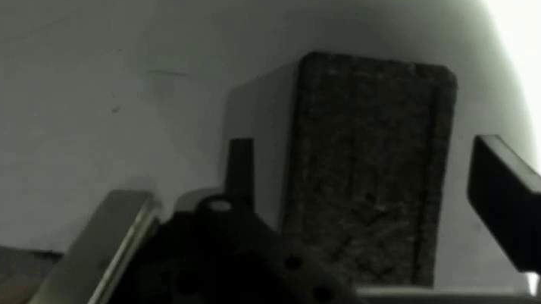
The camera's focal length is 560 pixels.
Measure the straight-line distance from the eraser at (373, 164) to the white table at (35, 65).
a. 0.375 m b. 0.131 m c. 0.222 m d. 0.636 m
b
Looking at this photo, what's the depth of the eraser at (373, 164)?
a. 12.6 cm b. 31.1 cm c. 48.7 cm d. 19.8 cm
d
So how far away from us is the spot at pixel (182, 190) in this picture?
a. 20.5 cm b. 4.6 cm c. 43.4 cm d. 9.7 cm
a
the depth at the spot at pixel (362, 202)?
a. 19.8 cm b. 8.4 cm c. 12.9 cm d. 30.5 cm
a
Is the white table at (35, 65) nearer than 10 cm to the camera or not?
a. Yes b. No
b
